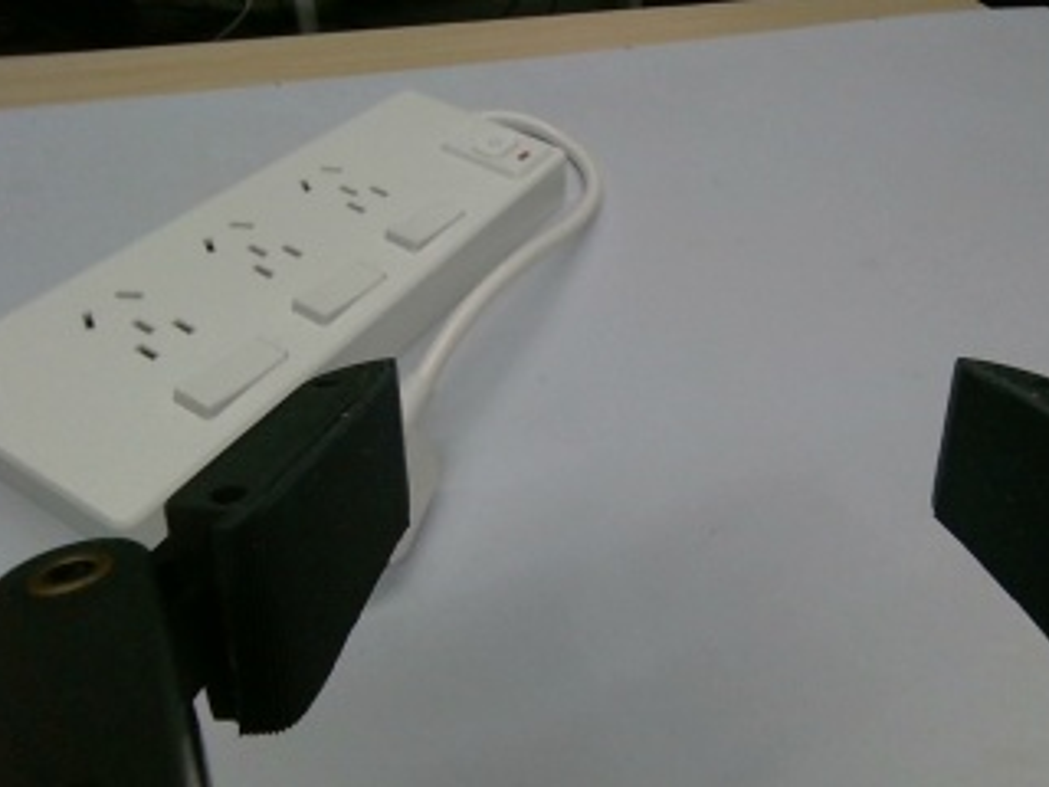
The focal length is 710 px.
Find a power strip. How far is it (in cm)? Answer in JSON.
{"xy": [96, 395], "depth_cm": 19.3}
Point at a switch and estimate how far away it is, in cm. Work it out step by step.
Location: (224, 382)
Edge pixels: (188, 404), (281, 348)
Size in pixels = √((281 - 188)² + (404 - 348)²) = 109 px
Real size ≈ 2.9 cm
Depth = focal length · real size / size in pixels = 710 · 2.9 / 109 = 18.9 cm
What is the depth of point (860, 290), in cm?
30.5
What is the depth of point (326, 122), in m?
0.34
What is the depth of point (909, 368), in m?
0.28
